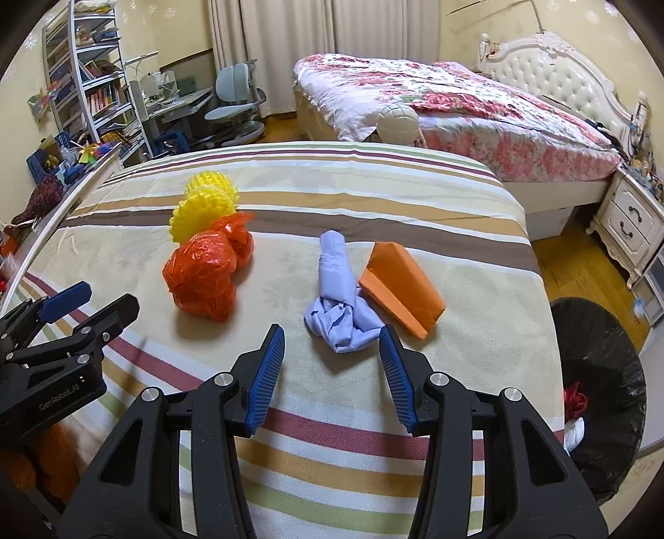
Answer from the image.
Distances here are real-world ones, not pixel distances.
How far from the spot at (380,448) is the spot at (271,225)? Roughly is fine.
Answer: Roughly 7 in in a straight line.
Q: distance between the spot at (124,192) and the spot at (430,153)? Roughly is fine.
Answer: About 19 in.
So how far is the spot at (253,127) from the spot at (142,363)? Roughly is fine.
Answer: Approximately 96 in.
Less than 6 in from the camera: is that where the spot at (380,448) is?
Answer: yes
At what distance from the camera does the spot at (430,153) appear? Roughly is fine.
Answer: I'd estimate 11 in.
